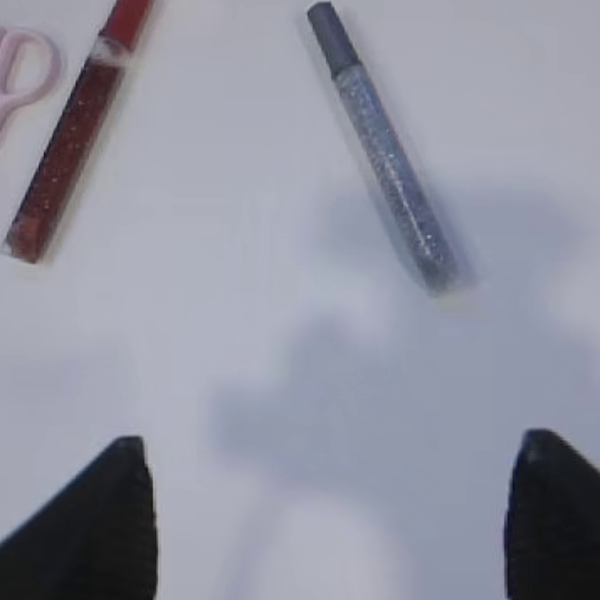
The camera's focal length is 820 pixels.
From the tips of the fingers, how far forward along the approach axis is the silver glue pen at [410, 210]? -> Estimated 19.0 cm.
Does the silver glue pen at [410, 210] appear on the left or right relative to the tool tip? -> Right, that's it.
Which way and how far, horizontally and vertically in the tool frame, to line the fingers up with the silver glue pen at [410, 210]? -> Shift 3.5 cm right and 2.9 cm down.
